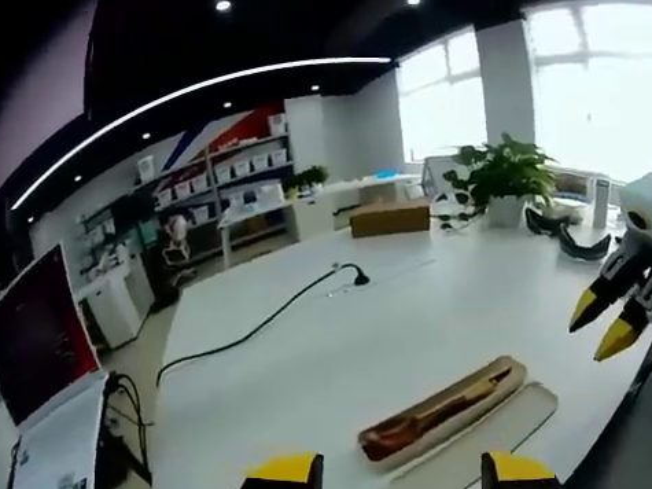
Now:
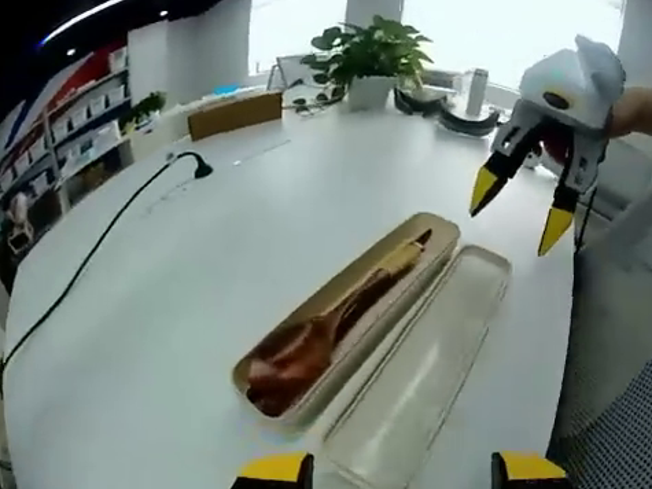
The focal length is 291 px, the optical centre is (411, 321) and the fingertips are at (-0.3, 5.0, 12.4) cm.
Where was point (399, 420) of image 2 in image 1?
[444, 478]
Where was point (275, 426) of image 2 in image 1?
[371, 467]
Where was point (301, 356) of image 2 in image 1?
[397, 436]
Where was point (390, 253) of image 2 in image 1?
[475, 384]
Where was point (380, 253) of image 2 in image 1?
[469, 382]
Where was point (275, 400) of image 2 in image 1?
[375, 454]
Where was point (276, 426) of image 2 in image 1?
[372, 467]
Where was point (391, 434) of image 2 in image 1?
[434, 486]
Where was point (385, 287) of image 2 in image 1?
[463, 407]
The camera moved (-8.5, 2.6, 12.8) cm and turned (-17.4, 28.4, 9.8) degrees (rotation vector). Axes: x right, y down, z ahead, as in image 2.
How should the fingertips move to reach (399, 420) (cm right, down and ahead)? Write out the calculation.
Match in image 1: (444, 478)
Lens distortion: too large to triangulate
Estimated depth: about 16.9 cm
Right of the camera: about -0.7 cm
Down from the camera: about 6.0 cm
From the fingertips = (right, down, depth) - fingertips = (-0.7, 6.0, 16.9) - (-0.3, 5.0, 12.4) = (-0.4, 1.0, 4.5) cm
Between the fingers? no
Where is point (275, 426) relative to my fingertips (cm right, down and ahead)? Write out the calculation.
Match in image 1: (371, 467)
Lens distortion: too large to triangulate
Estimated depth: about 15.1 cm
Right of the camera: about -8.1 cm
Down from the camera: about 6.2 cm
From the fingertips = (right, down, depth) - fingertips = (-8.1, 6.2, 15.1) - (-0.3, 5.0, 12.4) = (-7.8, 1.2, 2.7) cm
Between the fingers? no
